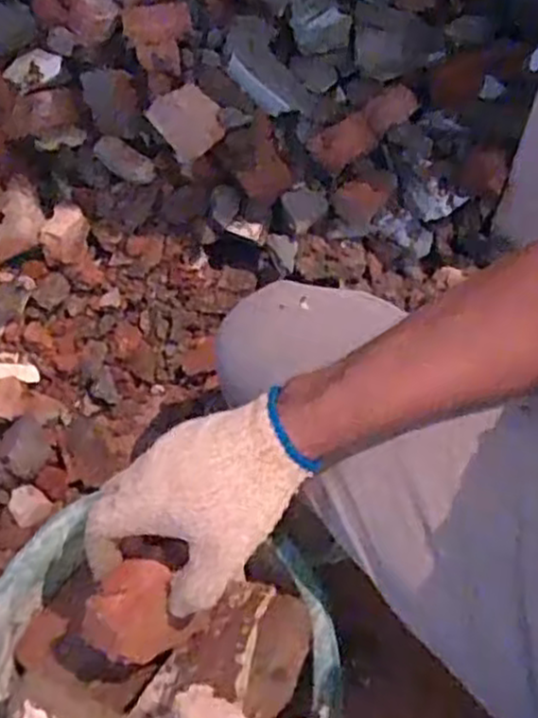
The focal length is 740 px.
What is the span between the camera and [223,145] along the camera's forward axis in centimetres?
74.8

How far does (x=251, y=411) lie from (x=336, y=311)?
11.3 centimetres

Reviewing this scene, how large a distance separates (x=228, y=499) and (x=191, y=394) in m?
0.342

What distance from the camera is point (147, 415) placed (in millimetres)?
816

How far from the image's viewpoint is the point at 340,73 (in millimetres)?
761

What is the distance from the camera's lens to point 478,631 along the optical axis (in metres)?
0.468

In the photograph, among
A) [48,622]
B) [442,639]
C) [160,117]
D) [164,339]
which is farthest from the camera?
[164,339]

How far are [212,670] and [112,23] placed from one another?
22.99 inches

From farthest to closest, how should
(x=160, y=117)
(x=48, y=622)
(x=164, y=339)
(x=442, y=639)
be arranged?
(x=164, y=339) > (x=160, y=117) > (x=48, y=622) > (x=442, y=639)

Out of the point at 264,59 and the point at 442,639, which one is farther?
the point at 264,59

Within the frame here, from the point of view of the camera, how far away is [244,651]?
55.1cm

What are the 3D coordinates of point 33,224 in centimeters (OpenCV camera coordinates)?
(-24.4, -14.0, 74.5)

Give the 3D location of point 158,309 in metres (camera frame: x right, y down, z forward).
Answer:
(-0.124, -0.057, 0.823)

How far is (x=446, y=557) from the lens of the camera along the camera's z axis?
18.87 inches

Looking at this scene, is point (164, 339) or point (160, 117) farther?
point (164, 339)

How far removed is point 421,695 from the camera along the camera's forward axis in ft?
2.306

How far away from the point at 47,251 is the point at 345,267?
0.316 meters

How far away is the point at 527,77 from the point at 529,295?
15.64 inches

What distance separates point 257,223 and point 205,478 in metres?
0.363

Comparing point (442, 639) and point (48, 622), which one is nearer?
point (442, 639)

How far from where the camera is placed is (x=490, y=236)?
821 millimetres

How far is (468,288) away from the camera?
469mm

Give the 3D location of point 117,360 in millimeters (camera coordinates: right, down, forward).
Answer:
(-166, -1, 814)
